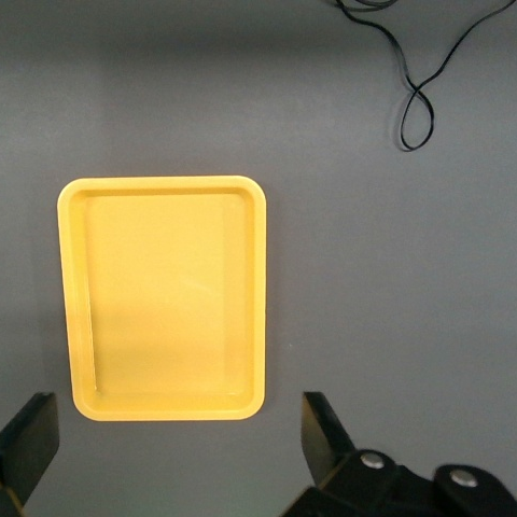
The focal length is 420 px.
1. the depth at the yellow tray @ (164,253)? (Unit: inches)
About 22.3 inches.
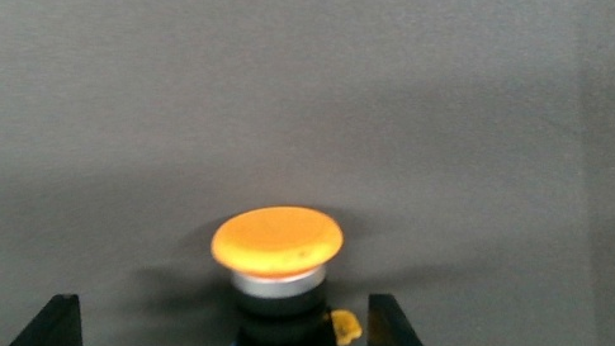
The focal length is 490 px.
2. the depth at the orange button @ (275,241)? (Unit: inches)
About 5.9 inches.
